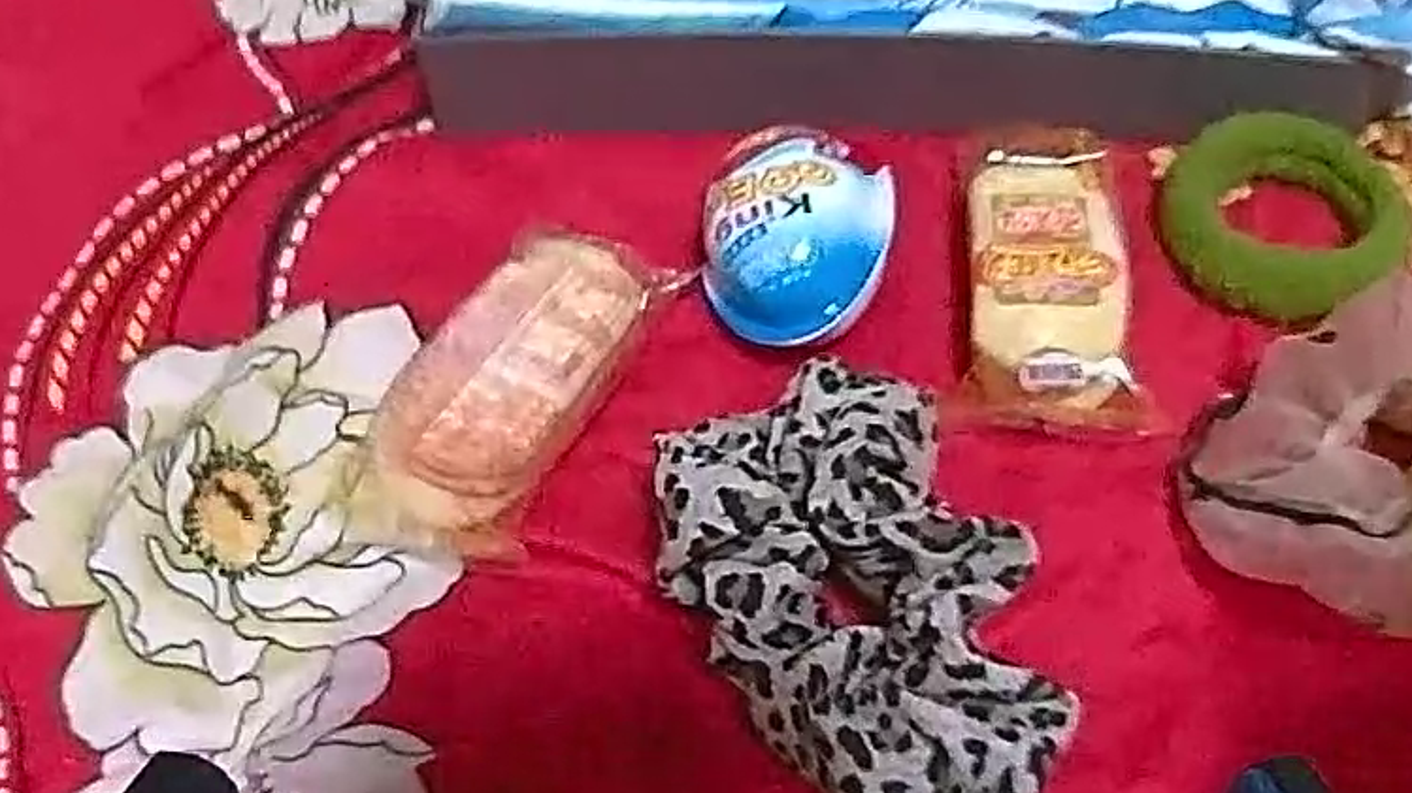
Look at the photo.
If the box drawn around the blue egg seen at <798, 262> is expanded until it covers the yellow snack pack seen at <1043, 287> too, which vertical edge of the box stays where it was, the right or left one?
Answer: Left.
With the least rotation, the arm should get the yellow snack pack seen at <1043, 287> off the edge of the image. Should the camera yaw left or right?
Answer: Left.
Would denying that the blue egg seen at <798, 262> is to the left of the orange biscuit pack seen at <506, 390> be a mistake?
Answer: No.
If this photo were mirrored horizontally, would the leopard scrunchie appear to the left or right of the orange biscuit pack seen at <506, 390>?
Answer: Left.
